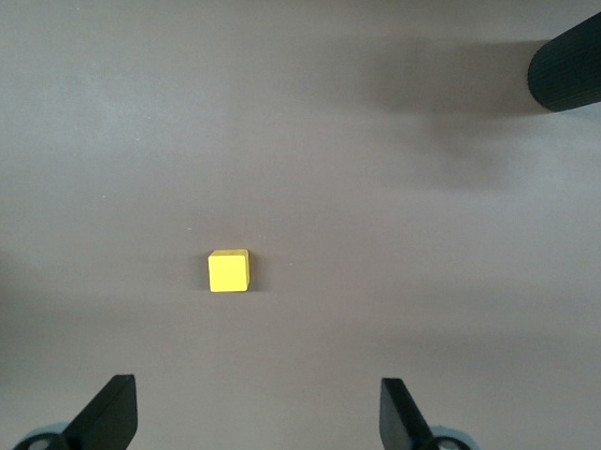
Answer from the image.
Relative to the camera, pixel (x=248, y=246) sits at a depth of 59.9 cm.
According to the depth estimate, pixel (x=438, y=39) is 56.8 cm from the camera.
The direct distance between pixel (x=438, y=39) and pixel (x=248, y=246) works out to 38.4 cm.
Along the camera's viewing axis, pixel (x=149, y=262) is 60.2 cm out.
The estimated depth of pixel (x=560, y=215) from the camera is 59.3 cm.
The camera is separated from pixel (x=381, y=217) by 59.4 cm.
